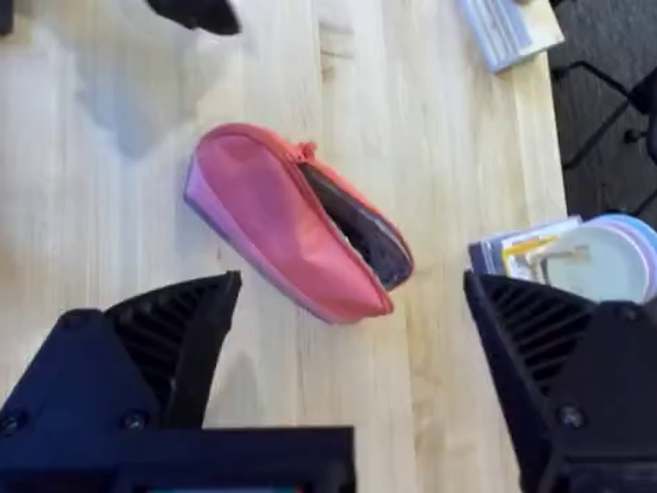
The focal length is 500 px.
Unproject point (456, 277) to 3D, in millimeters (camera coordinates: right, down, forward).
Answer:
(158, 38, 612)

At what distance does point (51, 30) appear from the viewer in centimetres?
43.5

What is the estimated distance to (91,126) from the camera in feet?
1.441

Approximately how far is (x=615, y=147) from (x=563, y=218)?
2003 millimetres

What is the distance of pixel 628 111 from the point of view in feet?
8.078

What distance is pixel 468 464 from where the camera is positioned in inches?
22.81

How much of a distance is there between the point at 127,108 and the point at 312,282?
0.229m

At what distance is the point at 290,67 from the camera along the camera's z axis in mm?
543

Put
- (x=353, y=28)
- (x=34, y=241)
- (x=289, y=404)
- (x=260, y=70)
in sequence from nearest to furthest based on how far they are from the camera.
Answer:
(x=34, y=241)
(x=289, y=404)
(x=260, y=70)
(x=353, y=28)

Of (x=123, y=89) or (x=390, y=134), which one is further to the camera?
(x=390, y=134)

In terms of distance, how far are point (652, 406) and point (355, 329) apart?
43.3 cm

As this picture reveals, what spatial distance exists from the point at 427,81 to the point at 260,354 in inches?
15.82

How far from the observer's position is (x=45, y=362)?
0.415 feet

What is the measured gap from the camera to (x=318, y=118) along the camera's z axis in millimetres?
551

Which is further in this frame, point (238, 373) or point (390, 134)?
point (390, 134)

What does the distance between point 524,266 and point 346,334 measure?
251 millimetres

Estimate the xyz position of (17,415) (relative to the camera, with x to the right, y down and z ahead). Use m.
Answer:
(-0.067, 0.037, 0.112)

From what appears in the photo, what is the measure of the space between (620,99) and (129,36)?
2550 millimetres

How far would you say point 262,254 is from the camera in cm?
46.0

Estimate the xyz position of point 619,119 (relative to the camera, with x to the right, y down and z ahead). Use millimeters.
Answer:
(1434, -625, 2403)

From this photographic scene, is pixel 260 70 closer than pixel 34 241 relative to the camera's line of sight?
No

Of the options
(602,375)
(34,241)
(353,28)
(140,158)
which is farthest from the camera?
(353,28)

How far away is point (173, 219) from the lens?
461mm
